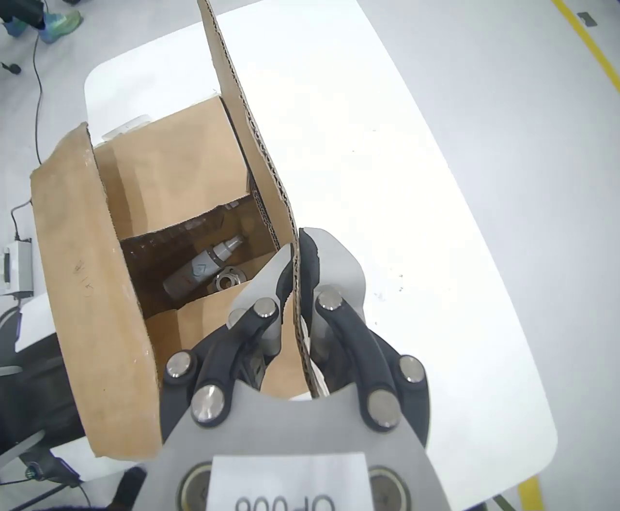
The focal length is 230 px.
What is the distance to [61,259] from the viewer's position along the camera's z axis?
0.215m

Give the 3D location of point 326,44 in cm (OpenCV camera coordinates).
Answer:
(5.0, -39.1, 42.1)

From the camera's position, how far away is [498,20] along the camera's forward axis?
1.073m

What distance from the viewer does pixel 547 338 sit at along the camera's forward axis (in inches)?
35.27

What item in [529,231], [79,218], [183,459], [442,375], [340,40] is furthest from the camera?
[529,231]

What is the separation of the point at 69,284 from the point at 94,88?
47.9 centimetres

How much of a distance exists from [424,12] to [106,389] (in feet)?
6.055

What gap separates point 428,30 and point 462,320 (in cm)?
150.5

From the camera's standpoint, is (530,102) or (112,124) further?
(530,102)

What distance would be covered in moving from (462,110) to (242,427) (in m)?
1.432

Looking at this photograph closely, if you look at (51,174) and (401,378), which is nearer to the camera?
(401,378)

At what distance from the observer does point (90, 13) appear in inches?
47.37

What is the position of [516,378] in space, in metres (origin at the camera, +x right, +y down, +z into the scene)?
(0.333, 0.198, 0.326)

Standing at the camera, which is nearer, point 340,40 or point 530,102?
point 340,40

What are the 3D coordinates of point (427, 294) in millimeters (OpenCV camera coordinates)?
(198, 70, 353)

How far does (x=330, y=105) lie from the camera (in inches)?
15.98

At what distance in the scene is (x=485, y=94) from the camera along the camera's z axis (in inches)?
40.61

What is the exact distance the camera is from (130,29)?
3.823 ft

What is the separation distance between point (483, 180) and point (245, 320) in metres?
1.280

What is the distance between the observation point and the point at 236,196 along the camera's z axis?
0.754ft

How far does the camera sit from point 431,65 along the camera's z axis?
1064 millimetres

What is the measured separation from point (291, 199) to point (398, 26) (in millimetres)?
1379

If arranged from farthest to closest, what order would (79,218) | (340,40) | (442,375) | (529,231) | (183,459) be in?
(529,231) > (340,40) > (442,375) > (79,218) > (183,459)
